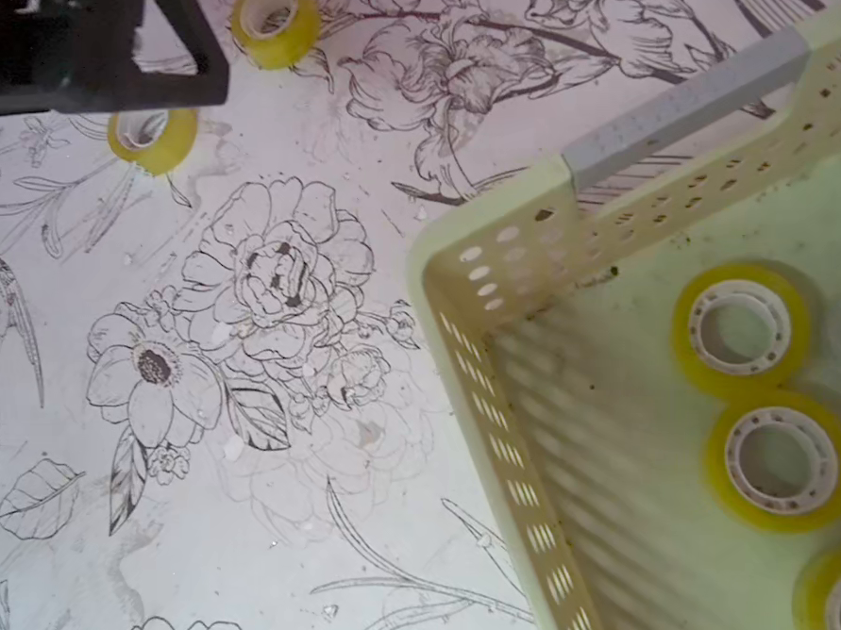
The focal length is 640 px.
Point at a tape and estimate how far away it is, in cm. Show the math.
Location: (744, 290)
Edges: (727, 265), (753, 391)
Size in the image = sqrt((753 - 727)**2 + (391 - 265)**2) = 129 px
Real size ~ 4.7 cm
Depth = focal length * real size / size in the image = 640 * 4.7 / 129 = 23.3 cm
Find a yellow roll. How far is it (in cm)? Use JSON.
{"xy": [277, 11], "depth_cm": 37.1}
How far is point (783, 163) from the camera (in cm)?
25.8
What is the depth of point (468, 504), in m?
0.278
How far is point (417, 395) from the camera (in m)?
0.297
